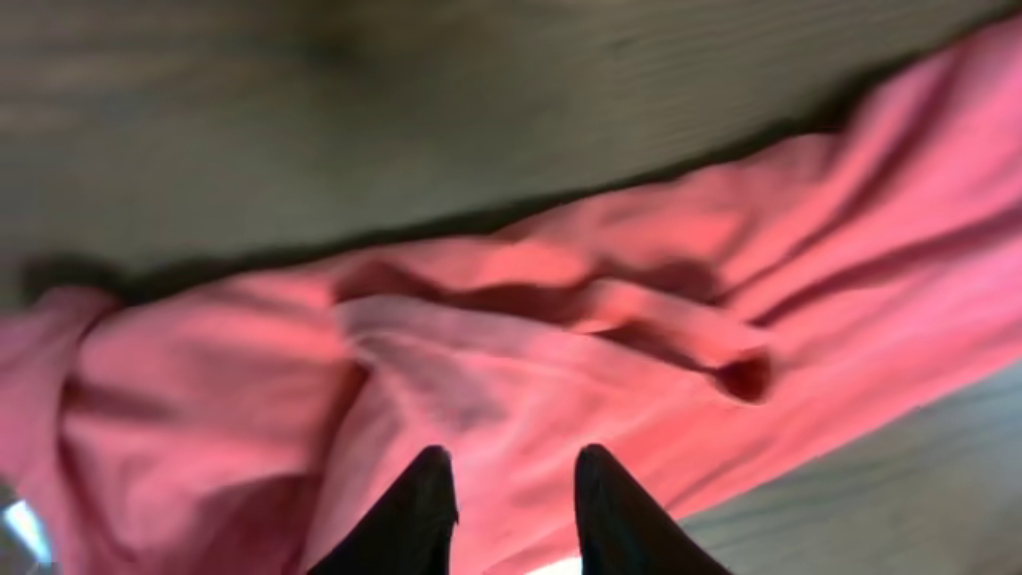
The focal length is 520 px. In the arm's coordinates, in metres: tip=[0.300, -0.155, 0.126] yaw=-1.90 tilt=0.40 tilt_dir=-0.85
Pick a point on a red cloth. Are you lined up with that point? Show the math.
Red cloth: pixel (478, 352)
Spot straight below the gripper: (453, 343)
Gap right in the image: about 0.011 m
Gap up in the image: about -0.004 m
Image right, in the arm's axes = (cos(yaw), sin(yaw)) = (cos(-1.90), sin(-1.90)) = (-0.323, -0.946)
Image up, in the arm's axes = (-sin(yaw), cos(yaw)) = (0.946, -0.323)
Move = gap right * image right + gap up * image up = 0.011 * (-0.323, -0.946) + (-0.004) * (0.946, -0.323) = (-0.007, -0.009) m
New position = tip + move = (0.300, -0.155) + (-0.007, -0.009) = (0.293, -0.164) m
Length of the move = sqrt((-0.007)^2 + (-0.009)^2) = 0.011 m
Lined up (within 0.02 m)? 0.011 < 0.02, so yes
